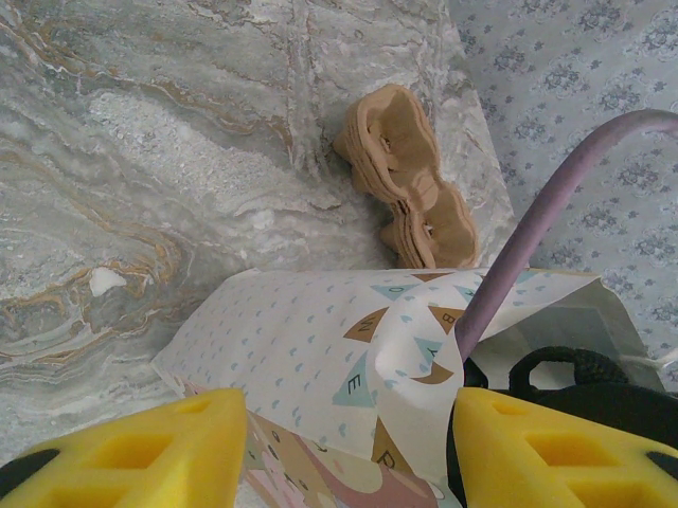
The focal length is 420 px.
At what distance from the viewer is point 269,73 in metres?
0.383

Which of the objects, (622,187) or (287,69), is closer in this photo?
(287,69)

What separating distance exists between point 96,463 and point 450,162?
56.1 centimetres

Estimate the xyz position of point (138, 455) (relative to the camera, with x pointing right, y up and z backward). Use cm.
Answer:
(-3.6, -3.5, -7.1)

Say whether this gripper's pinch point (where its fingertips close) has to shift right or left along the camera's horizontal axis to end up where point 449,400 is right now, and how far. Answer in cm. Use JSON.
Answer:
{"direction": "right", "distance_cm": 2.4}

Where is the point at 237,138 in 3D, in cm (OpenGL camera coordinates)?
(-9.1, 10.0, -35.4)

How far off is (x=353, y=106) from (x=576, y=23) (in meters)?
0.428

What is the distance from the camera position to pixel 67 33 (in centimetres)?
27.6

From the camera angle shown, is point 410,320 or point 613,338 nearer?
point 410,320

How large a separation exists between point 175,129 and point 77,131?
6.7 cm

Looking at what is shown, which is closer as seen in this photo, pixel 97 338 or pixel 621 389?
pixel 621 389

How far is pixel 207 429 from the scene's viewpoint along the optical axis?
7.1cm

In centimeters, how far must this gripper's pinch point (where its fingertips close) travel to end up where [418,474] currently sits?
2.3

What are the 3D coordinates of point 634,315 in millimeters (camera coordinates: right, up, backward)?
(485, -103, -688)

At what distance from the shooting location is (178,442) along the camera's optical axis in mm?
66

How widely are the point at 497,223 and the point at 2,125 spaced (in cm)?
58.9

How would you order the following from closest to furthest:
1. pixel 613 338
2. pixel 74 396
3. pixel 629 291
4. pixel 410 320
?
pixel 410 320
pixel 613 338
pixel 74 396
pixel 629 291

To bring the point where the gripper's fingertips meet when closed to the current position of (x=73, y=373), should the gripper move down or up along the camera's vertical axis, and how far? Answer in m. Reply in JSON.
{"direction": "down", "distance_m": 0.039}

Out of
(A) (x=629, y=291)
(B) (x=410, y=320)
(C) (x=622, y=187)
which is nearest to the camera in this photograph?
(B) (x=410, y=320)

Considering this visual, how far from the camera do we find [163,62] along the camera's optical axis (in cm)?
31.8

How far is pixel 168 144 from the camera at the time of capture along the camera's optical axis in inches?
12.36

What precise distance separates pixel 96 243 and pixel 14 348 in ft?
0.251

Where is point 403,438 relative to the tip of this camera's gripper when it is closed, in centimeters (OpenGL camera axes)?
(1.3, -1.0, -0.9)

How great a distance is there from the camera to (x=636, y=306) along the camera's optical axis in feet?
2.232

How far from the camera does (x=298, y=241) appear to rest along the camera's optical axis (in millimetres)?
385

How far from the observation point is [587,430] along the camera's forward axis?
0.069 meters

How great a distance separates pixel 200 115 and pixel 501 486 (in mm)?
337
